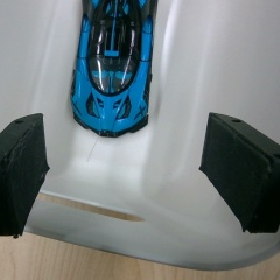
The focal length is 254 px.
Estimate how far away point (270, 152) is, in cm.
7.7
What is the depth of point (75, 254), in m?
0.232
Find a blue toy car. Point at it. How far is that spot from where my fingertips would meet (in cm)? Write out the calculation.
Where the fingertips would meet: pixel (122, 129), depth ≈ 10.8 cm
Blue toy car: pixel (113, 64), depth ≈ 19.5 cm
Ahead = object depth - fingertip depth = 19.5 - 10.8 = 8.7 cm
Right of the fingertips ≈ -0.3 cm
Down from the fingertips ≈ -5.3 cm
Total distance = √(ahead² + right² + down²) = √(8.7² + (-0.3)² + (-5.3)²) = 10.2 cm
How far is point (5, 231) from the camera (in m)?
0.079
